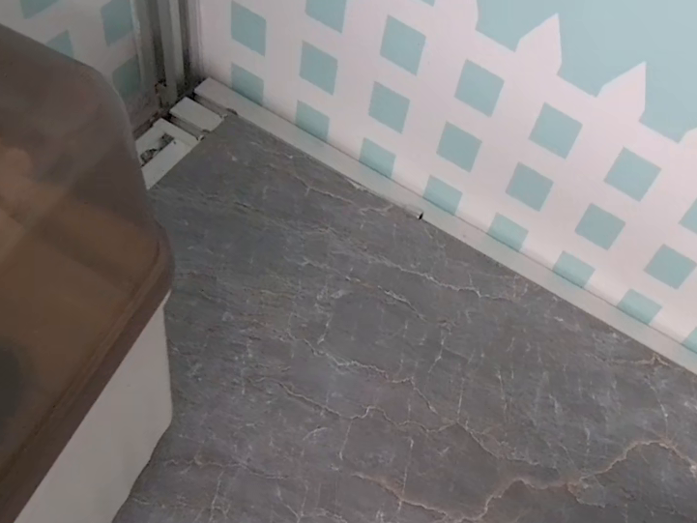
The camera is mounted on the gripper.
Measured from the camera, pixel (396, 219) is 49.1 cm away.
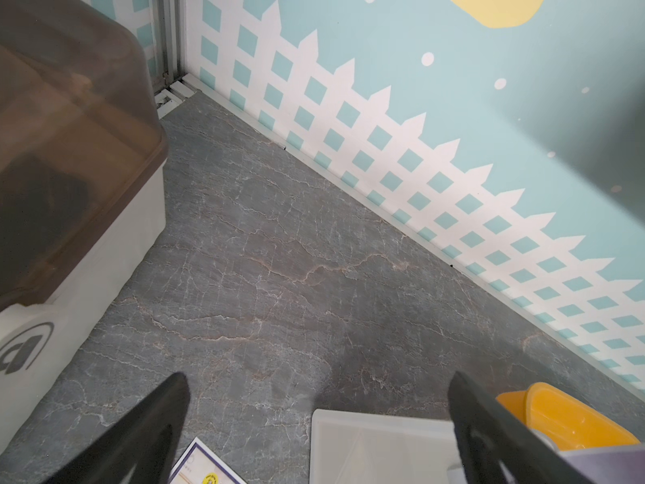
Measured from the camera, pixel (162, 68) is 43.6 cm away.
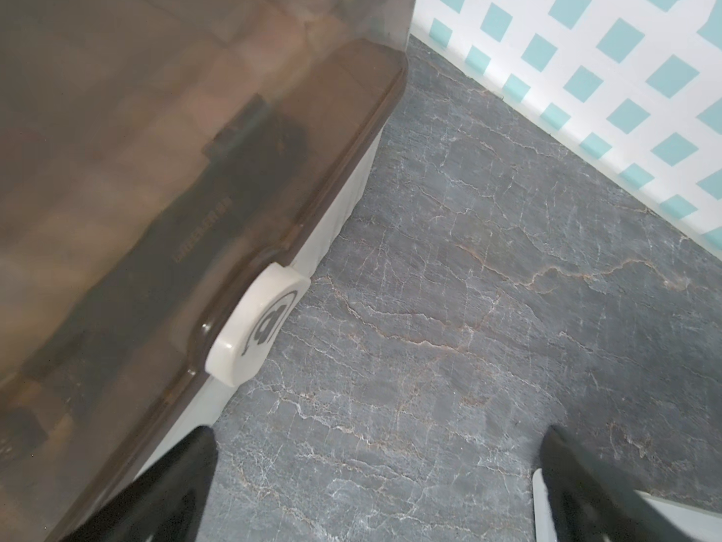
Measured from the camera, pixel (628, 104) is 34.8 cm away.
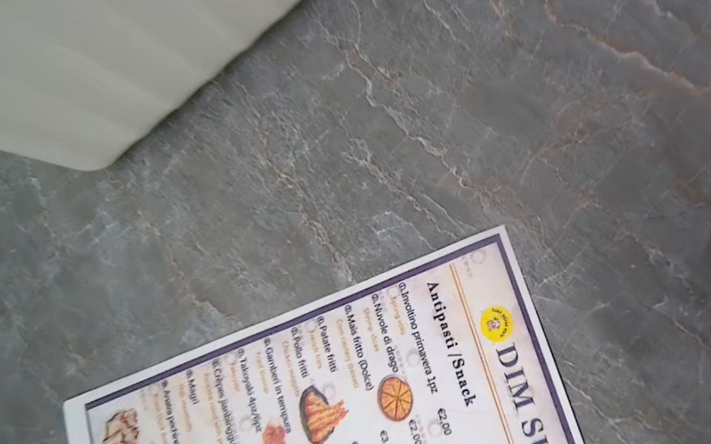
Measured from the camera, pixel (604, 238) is 18.6 cm away.
